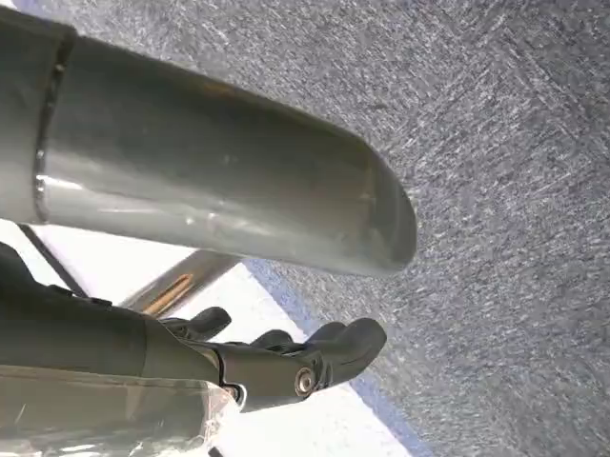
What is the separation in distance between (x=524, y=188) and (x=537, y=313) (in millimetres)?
238

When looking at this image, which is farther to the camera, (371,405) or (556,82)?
(371,405)

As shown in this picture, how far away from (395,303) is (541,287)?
0.299 m

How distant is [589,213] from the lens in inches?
23.51

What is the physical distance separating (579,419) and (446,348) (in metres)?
0.251

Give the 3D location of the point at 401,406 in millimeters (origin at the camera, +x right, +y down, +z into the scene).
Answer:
(253, 470, 1104)

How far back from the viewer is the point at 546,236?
64.9 centimetres

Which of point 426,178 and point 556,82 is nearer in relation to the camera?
point 556,82

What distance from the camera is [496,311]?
0.777 m

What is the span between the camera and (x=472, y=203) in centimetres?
69.0

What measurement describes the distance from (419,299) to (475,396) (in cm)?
26.4

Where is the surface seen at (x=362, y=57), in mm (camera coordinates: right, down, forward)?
(90, -270, 660)

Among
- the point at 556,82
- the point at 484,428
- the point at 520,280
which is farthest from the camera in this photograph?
the point at 484,428

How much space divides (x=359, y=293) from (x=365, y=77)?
49.4 cm

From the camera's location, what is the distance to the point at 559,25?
50.5cm

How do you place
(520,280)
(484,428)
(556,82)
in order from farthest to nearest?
(484,428) → (520,280) → (556,82)

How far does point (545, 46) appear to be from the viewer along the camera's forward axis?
52.3 cm

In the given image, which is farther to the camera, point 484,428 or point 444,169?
point 484,428

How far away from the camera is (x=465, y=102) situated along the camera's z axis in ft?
2.006

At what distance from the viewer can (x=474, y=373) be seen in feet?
2.922

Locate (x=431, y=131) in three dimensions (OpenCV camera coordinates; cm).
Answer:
(19.7, -15.2, 66.6)

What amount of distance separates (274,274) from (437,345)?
442 millimetres

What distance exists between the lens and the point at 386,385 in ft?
3.612
